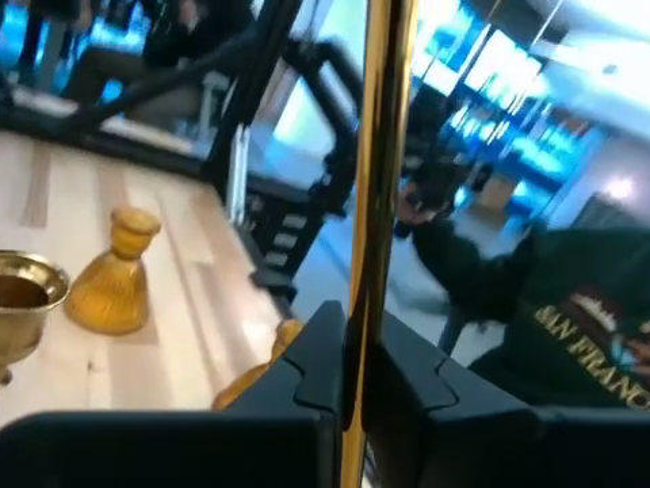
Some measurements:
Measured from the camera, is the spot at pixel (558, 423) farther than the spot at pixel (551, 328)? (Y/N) N
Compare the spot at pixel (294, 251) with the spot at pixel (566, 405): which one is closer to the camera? spot at pixel (566, 405)
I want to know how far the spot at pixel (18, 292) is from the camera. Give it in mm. 150
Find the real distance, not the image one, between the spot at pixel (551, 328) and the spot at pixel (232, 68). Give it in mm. 625
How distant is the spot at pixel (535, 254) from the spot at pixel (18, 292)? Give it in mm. 721
